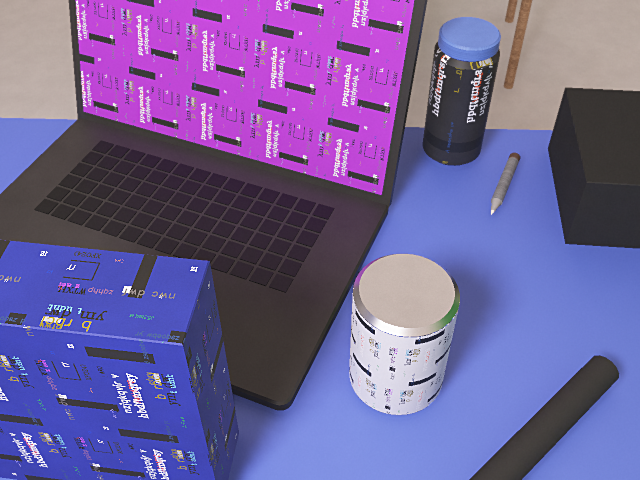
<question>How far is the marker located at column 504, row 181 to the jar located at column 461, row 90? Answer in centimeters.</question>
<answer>10.4cm</answer>
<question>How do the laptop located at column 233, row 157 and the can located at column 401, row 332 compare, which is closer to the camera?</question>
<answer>The can</answer>
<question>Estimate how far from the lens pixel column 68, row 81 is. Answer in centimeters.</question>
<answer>226.6cm</answer>
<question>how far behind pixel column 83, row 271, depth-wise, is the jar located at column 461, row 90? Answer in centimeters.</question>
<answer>28.1cm</answer>
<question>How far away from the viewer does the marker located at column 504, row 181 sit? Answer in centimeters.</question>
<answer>73.1cm</answer>
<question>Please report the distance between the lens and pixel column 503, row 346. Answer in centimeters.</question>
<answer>61.1cm</answer>
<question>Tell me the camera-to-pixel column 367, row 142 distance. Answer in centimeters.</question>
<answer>68.4cm</answer>
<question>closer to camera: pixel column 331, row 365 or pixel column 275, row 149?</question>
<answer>Pixel column 331, row 365</answer>
